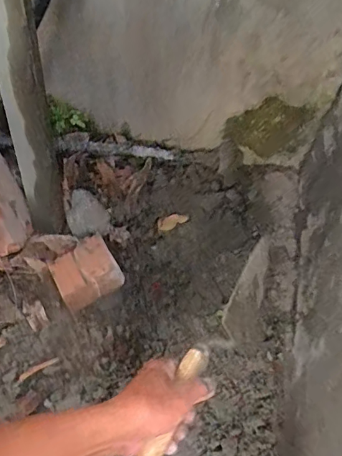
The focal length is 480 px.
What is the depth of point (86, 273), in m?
0.70
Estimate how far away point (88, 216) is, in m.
0.77
